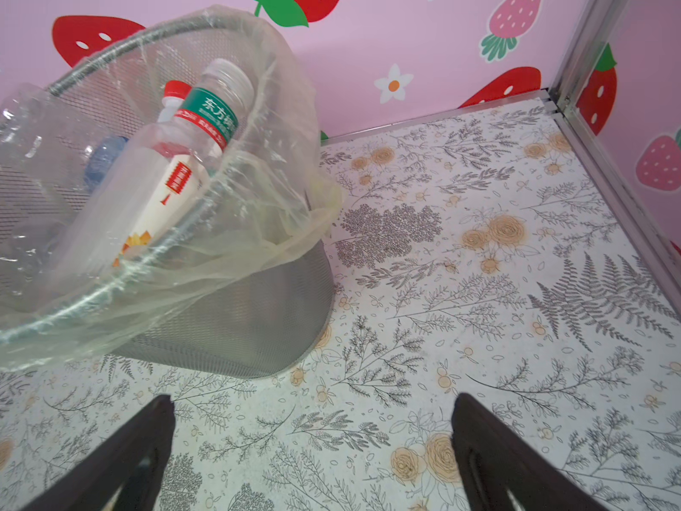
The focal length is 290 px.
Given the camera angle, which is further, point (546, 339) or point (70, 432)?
point (70, 432)

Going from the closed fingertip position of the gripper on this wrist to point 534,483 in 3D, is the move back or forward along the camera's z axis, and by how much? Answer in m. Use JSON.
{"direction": "back", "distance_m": 0.028}

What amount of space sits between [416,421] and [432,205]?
272 mm

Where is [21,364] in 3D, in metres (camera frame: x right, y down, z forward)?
(-0.153, 0.049, 0.123)

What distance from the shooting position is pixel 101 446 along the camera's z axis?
6.6 cm

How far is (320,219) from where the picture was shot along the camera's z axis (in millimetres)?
234

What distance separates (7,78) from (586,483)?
3.113 feet

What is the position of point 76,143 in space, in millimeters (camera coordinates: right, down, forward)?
(-257, -102, 252)

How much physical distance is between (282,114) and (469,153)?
409 mm

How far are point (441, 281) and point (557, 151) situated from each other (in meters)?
0.260

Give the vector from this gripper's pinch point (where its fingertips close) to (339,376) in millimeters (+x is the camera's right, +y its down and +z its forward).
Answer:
(6, 89, 258)

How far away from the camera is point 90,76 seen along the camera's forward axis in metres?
0.242

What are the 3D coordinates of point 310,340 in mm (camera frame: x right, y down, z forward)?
(-39, 97, 352)

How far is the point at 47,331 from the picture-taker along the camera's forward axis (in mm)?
111

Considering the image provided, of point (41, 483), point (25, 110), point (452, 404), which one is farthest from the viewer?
point (41, 483)

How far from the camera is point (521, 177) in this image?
1.441 feet

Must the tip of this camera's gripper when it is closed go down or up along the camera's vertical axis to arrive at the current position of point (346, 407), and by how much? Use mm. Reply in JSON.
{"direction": "down", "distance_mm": 116}

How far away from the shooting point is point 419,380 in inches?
13.32

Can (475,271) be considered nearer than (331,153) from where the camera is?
Yes

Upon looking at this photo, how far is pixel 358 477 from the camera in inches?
12.03

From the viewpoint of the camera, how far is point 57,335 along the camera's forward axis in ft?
0.380

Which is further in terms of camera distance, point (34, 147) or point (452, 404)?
point (452, 404)

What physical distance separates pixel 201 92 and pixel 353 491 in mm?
373

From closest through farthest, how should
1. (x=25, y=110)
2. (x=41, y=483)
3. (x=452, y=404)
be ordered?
1. (x=25, y=110)
2. (x=452, y=404)
3. (x=41, y=483)

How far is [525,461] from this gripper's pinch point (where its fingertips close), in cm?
5.7

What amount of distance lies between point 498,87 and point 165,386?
0.703m

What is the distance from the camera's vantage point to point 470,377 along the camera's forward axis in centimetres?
33.2
